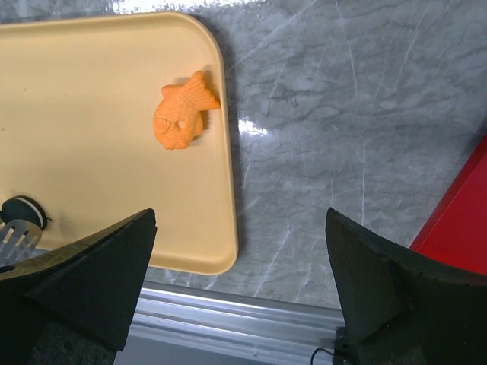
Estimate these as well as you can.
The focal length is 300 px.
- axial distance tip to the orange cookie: 3.5 inches
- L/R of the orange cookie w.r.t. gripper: Left
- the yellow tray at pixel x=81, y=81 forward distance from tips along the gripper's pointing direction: 5.2 inches
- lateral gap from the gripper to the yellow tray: Left: 5.1 inches
